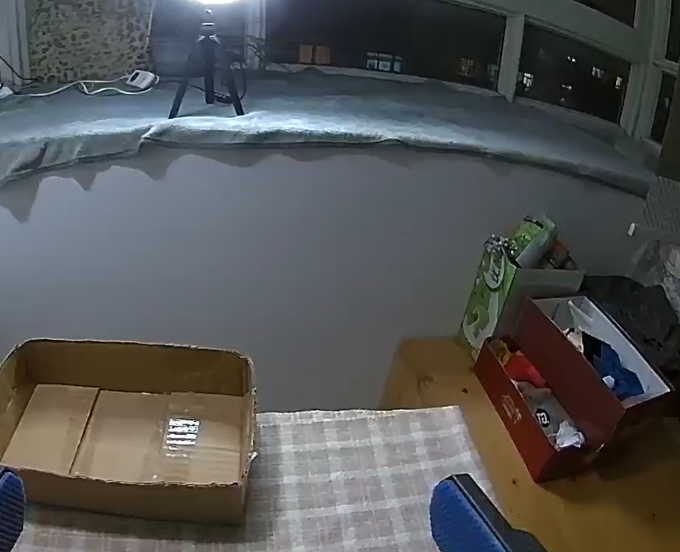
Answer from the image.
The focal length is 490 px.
The image puts pixel (542, 534) at a depth of 0.678 meters.
The image puts pixel (335, 396) at a depth of 1.112 meters.
The image puts pixel (232, 475) at a depth of 0.421 meters.
The image puts pixel (9, 461) at a depth of 0.372 meters.
The image puts pixel (231, 343) at a depth of 0.966 meters.
The image puts pixel (454, 411) at a depth of 0.544 meters.
The camera depth at pixel (12, 67) is 1.125 meters.
